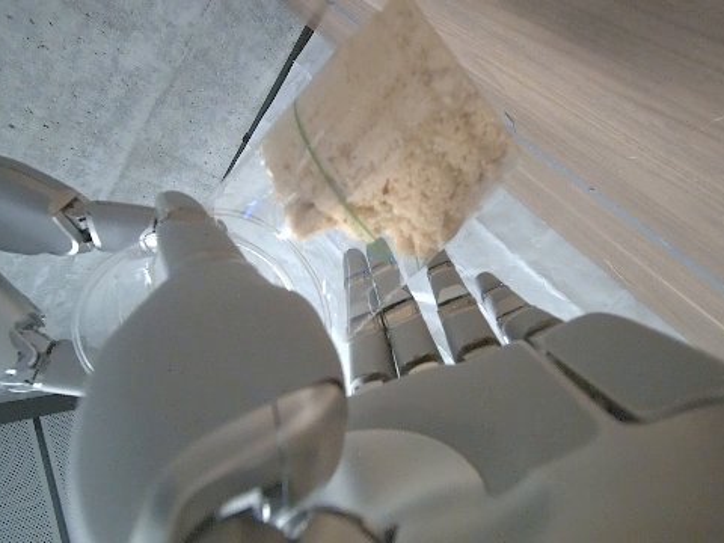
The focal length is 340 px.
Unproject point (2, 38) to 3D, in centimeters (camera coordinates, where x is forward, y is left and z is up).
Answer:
(67.1, 69.8, 41.5)

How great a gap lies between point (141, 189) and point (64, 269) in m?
0.33

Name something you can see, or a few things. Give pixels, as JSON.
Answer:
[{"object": "sugar container", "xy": [388, 144]}]

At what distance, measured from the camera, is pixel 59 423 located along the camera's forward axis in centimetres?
124.2

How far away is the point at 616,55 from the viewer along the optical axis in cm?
18.0

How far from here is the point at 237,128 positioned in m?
1.07

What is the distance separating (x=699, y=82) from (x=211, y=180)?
3.906 ft

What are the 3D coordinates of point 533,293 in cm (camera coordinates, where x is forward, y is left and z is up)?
(58.9, -30.3, -3.6)

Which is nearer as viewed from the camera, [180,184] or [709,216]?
[709,216]

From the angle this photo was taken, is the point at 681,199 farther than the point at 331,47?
No

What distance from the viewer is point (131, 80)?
0.84 meters

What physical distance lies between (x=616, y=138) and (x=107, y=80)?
1018mm

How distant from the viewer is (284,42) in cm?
99.7

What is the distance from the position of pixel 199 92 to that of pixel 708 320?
1130 mm

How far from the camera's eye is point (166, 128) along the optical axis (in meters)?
0.95

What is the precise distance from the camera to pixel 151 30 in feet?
2.63

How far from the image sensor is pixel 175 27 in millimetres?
824

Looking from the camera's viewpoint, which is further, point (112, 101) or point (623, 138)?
point (112, 101)
